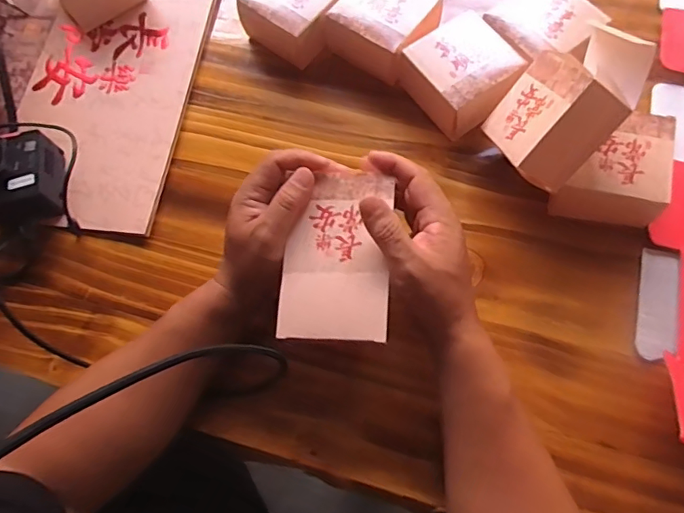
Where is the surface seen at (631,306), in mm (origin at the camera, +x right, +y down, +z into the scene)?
(255, 44, 441)

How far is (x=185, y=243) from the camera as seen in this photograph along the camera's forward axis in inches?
20.16

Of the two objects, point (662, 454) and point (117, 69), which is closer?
point (662, 454)

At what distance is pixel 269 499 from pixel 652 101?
3.251ft

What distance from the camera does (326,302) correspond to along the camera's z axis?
0.373 metres

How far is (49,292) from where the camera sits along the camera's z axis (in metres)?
0.498

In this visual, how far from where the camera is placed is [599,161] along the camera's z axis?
43.2cm

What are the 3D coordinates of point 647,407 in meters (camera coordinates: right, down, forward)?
(0.249, 0.123, 0.409)

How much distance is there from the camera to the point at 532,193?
49.3 centimetres

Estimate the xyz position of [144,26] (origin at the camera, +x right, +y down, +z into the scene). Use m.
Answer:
(-0.235, -0.274, 0.598)

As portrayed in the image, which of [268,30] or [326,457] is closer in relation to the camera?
[326,457]

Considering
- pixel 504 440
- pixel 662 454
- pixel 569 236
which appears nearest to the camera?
pixel 504 440

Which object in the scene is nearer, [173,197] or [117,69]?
[173,197]

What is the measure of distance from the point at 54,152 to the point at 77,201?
5.5 cm

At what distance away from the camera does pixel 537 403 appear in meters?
0.427

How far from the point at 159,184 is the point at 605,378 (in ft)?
1.511

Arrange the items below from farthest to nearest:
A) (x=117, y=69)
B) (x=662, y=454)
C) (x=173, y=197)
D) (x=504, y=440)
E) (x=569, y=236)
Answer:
(x=117, y=69), (x=173, y=197), (x=569, y=236), (x=662, y=454), (x=504, y=440)

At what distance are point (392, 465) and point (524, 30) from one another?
1.379 ft

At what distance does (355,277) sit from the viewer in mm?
374

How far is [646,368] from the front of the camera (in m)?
0.419

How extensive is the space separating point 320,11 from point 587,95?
282 millimetres

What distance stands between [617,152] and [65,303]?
1.753ft

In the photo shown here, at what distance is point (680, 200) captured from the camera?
46.1 centimetres
